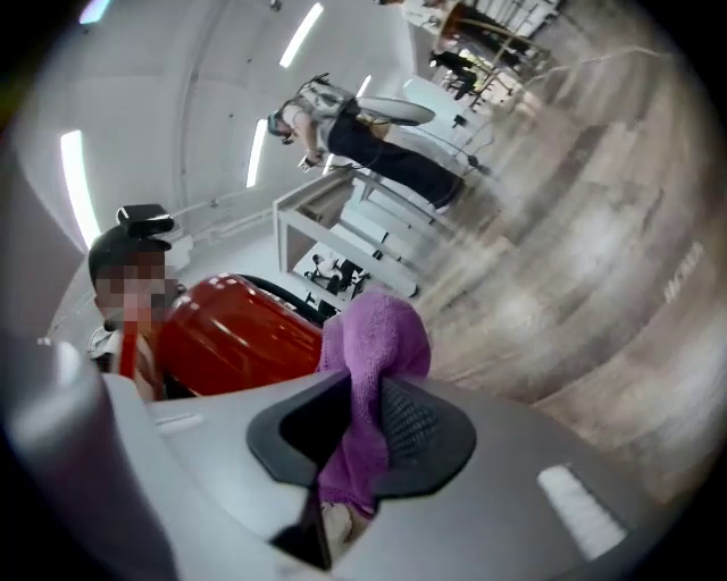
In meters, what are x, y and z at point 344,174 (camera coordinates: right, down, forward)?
(-0.162, -0.764, 1.048)

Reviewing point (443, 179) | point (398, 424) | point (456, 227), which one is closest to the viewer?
point (398, 424)

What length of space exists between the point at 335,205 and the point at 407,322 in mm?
1131

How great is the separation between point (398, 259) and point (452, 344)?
126.0 centimetres

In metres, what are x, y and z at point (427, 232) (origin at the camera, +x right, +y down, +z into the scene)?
(0.422, -0.385, 1.161)

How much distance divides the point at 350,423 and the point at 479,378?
0.282m

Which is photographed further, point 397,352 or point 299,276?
point 299,276

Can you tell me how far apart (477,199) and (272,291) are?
842mm

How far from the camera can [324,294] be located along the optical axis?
1.135 meters

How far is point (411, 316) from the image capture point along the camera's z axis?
11.4 centimetres

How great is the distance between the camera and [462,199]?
2.660 ft

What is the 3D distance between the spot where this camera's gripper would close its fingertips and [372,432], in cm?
4.7

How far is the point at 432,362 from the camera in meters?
0.415

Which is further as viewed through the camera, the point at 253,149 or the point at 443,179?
the point at 253,149

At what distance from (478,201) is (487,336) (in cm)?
60.7

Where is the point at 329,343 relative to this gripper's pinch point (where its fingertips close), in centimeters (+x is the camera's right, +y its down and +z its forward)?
(-2.0, -1.2, 1.1)

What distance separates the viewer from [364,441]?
9.3 centimetres

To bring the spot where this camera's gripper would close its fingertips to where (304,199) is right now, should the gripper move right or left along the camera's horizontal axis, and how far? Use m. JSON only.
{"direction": "left", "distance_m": 0.313}

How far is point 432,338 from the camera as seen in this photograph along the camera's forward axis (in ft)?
1.558

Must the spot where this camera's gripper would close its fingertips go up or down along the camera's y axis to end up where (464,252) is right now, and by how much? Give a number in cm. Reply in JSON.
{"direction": "up", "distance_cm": 17.0}

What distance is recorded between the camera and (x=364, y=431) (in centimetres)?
9.4

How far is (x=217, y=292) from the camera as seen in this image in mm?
133

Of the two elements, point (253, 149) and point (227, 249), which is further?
point (227, 249)

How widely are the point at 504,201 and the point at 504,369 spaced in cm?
50.9

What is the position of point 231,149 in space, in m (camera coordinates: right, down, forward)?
(-2.605, -2.598, 2.204)

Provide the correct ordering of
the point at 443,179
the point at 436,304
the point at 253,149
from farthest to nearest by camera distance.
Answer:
the point at 253,149, the point at 443,179, the point at 436,304

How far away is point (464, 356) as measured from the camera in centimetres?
32.7
